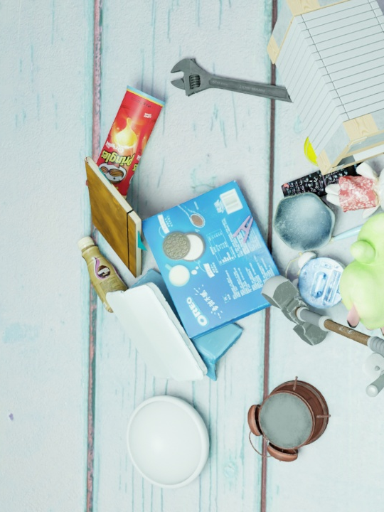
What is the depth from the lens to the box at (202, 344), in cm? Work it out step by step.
Opposite edges: (133, 283), (216, 380)
True size parallel to the image plane ≈ 24.9 cm
Apparent size = √((216 - 133)² + (380 - 283)²) = 128 px
Focal length ≈ 650 px
Distance = focal length × true size / apparent size = 650 × 24.9 / 128 = 126.4 cm
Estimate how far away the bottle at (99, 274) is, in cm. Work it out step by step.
Opposite edges: (84, 237), (112, 311)
True size parallel to the image plane ≈ 16.4 cm
Apparent size = √((112 - 84)² + (311 - 237)²) = 79 px
Distance = focal length × true size / apparent size = 650 × 16.4 / 79 = 134.9 cm
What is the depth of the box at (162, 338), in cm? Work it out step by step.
Opposite edges: (129, 288), (186, 381)
True size parallel to the image plane ≈ 20.4 cm
Apparent size = √((186 - 129)² + (381 - 288)²) = 109 px
Distance = focal length × true size / apparent size = 650 × 20.4 / 109 = 121.7 cm
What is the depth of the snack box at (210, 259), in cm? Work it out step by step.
Opposite edges: (189, 199), (243, 318)
True size parallel to the image plane ≈ 23.8 cm
Apparent size = √((243 - 189)² + (318 - 199)²) = 131 px
Distance = focal length × true size / apparent size = 650 × 23.8 / 131 = 118.1 cm
